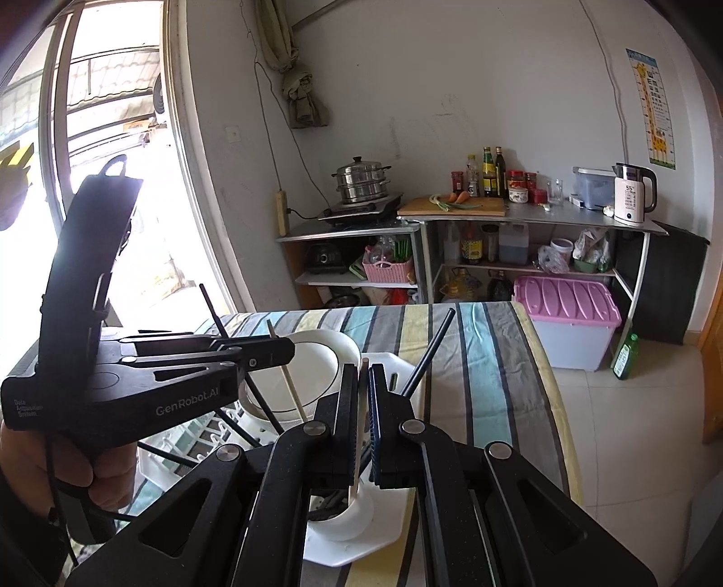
Camera-to-spot at 322,292 range?

Approximately 65.7 in.

Find which of the spot at 181,472 and the spot at 473,83 lies farther from the camera.

The spot at 473,83.

Which is at less depth: the spot at 481,185 or the spot at 550,302?

The spot at 550,302.

For this image, determine the depth of the spot at 551,101.

Approximately 33.2 in.

